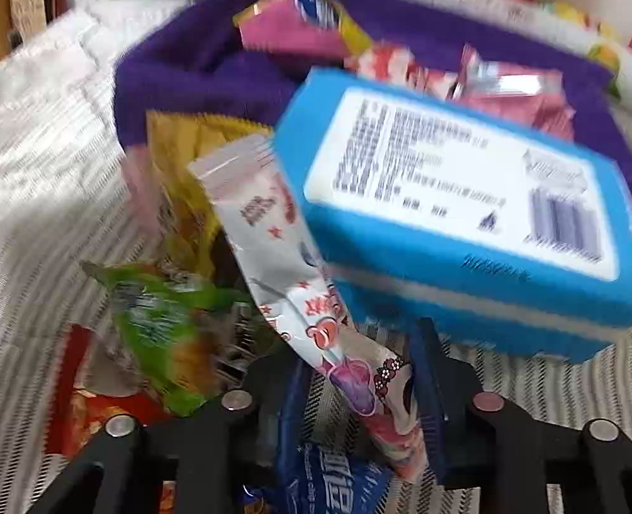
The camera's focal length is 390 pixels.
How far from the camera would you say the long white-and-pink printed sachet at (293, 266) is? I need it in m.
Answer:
0.094
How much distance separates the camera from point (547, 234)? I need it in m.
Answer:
0.114
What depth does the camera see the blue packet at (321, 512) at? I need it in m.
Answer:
0.100
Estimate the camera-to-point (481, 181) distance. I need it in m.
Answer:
0.124
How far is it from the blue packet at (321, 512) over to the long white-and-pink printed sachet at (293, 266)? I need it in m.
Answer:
0.076
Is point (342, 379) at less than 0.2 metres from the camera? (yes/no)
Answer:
Yes.
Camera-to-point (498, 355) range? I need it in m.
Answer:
0.149
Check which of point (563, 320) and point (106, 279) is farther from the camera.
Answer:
point (563, 320)
